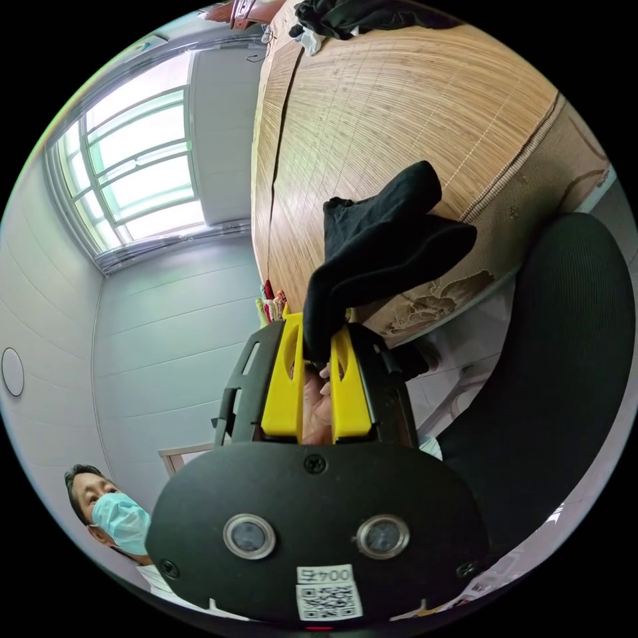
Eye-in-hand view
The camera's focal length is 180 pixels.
In this picture, how far from the camera is the point at column 178, row 259? Roughly is fine.

225 cm

In this picture, how far from the camera is the point at column 306, row 278? Roughly is fine.

61 cm

In this picture, how far from the camera is the point at column 222, row 214? Roughly is fine.

220 cm

In this picture, how far from the camera is the point at column 263, row 194? Roughly is fine.

98 cm

In this picture, how far from the camera is the point at column 459, row 201? Roughly is fine.

12 cm

